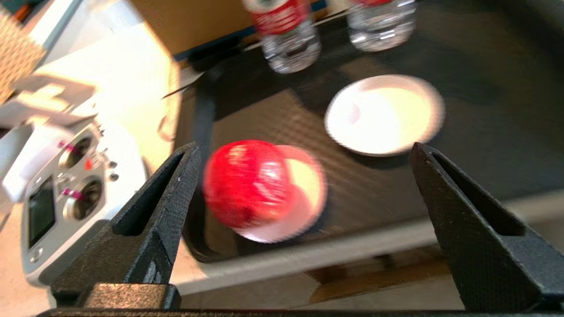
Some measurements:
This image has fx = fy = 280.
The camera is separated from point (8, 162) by 435 mm.
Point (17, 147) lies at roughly 443 mm from the camera.
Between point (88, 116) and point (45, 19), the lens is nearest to point (88, 116).
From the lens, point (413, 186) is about 251 mm away.
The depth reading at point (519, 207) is 218 mm.
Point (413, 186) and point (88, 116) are 533 mm apart.
